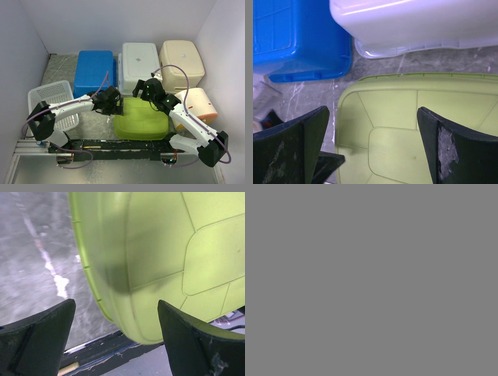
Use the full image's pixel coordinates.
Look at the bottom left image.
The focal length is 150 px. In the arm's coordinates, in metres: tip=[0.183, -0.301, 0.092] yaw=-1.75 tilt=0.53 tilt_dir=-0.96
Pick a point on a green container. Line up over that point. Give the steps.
Green container: at (160, 250)
Where the gripper would land: (122, 302)
Error right in the image ≈ 0.038 m
Error up in the image ≈ 0.051 m
Image right, in the arm's axes = (cos(yaw), sin(yaw)) = (cos(-1.75), sin(-1.75)) = (-0.178, -0.984)
Image up, in the arm's axes = (-sin(yaw), cos(yaw)) = (0.984, -0.178)
Move = error right * image right + error up * image up = 0.038 * (-0.178, -0.984) + 0.051 * (0.984, -0.178) = (0.043, -0.046) m
Goal = tip + move = (0.183, -0.301) + (0.043, -0.046) = (0.226, -0.347) m
Distance to move = sqrt(0.043^2 + (-0.046)^2) = 0.063 m
Lined up before the move (within 0.02 m)? 0.063 >= 0.02, so no
